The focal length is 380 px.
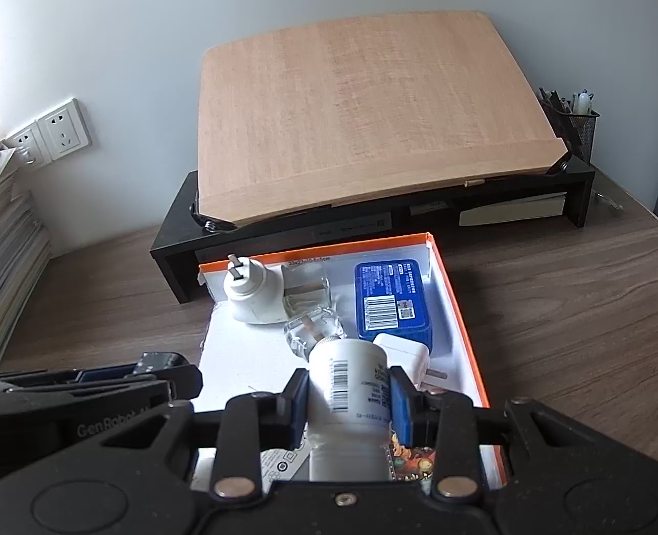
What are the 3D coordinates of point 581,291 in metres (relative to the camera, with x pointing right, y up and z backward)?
(0.243, -0.021, -0.311)

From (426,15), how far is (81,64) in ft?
1.593

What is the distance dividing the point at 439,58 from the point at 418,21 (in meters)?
0.077

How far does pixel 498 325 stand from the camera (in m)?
0.305

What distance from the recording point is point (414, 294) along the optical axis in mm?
302

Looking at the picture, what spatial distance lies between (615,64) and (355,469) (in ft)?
2.360

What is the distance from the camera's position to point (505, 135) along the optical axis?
352mm

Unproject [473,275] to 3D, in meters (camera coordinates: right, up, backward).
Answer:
(0.142, -0.007, -0.357)

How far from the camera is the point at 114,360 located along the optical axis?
35.1 cm

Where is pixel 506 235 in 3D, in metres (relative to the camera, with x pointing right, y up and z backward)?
(0.198, 0.038, -0.395)

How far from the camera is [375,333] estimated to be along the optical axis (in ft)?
0.917

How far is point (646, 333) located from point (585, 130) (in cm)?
33.2

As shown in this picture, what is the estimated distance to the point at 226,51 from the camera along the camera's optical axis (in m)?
0.423

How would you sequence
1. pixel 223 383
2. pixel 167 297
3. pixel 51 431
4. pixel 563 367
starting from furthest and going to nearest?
1. pixel 167 297
2. pixel 223 383
3. pixel 563 367
4. pixel 51 431

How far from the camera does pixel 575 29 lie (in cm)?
41.7

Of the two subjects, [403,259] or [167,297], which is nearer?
[403,259]

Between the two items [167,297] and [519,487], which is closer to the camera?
[519,487]

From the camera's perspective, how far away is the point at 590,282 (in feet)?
1.041

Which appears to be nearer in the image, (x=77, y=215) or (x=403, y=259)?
(x=403, y=259)

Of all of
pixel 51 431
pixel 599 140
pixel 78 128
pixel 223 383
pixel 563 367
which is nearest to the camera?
pixel 51 431

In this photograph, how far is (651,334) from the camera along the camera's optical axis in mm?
252

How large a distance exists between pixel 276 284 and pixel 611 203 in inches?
17.42

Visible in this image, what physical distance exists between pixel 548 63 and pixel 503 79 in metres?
0.184
